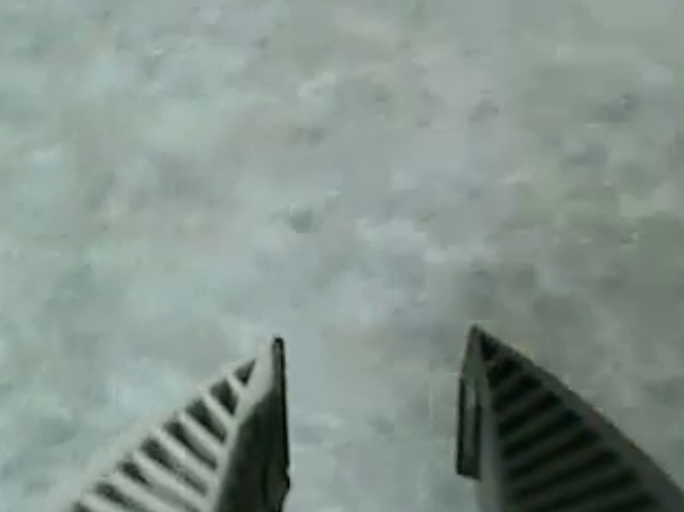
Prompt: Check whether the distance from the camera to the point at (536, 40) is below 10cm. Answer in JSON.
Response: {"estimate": false}

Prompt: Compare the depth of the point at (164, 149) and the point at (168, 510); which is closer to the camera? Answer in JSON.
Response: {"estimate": "point at (168, 510)"}

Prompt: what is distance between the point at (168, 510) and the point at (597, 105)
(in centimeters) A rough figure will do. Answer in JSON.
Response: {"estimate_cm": 17}

